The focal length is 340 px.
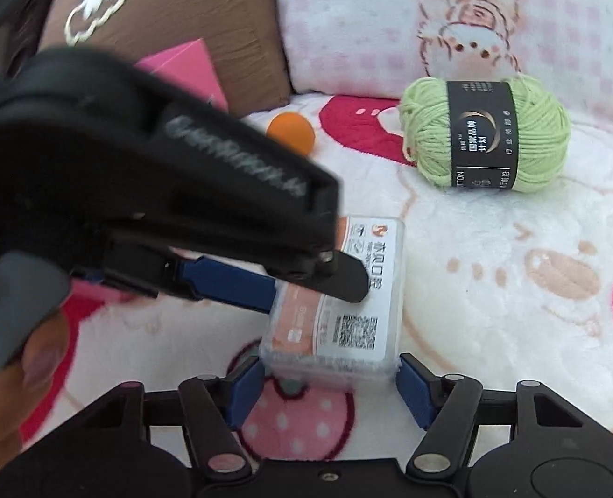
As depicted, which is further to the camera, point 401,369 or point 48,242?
point 401,369

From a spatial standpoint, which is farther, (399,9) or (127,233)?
(399,9)

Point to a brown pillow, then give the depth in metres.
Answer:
(154, 13), 0.291 metres

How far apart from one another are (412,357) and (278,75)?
13.51 inches

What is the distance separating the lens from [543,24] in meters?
0.216

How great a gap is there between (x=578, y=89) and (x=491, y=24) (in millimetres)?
107

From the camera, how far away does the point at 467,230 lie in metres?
0.194

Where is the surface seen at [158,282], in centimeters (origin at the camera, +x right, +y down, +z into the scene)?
(-6.3, 1.3, 13.9)

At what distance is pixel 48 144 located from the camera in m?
0.044

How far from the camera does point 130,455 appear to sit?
5.3 centimetres

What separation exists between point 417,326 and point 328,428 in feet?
0.212

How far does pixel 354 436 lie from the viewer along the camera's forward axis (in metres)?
0.129

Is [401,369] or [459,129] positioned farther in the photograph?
[459,129]

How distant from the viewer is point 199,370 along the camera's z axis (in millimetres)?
170

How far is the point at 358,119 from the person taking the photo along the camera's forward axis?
0.309 metres

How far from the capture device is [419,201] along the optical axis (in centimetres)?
21.9

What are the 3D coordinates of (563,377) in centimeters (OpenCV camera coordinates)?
(11.8, 5.6, 12.0)

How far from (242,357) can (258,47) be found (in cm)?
31.7
